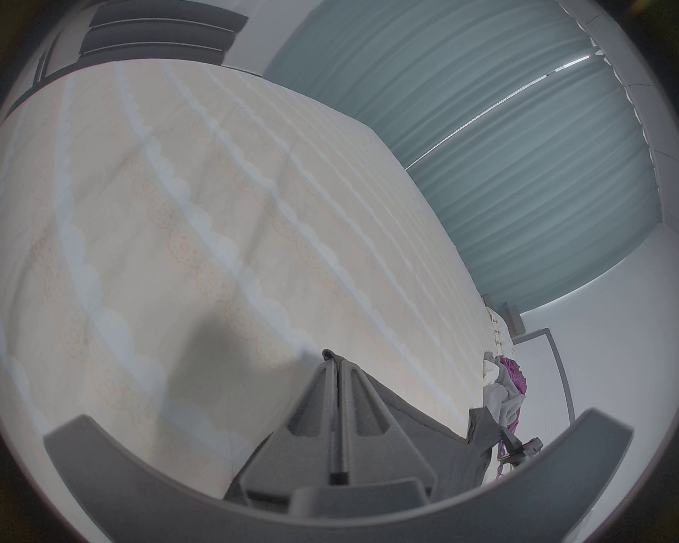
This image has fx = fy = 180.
The range from the camera to pixel <493, 293> is 54.3 inches.
The segment joining pixel <336, 171> and pixel <500, 337> has a length of 56.5 inches.
The direct distance between pixel <207, 383> and pixel <419, 186> works out to 59.1 inches.
Seen from the camera, pixel <207, 383> lies at a depth of 2.9 inches.
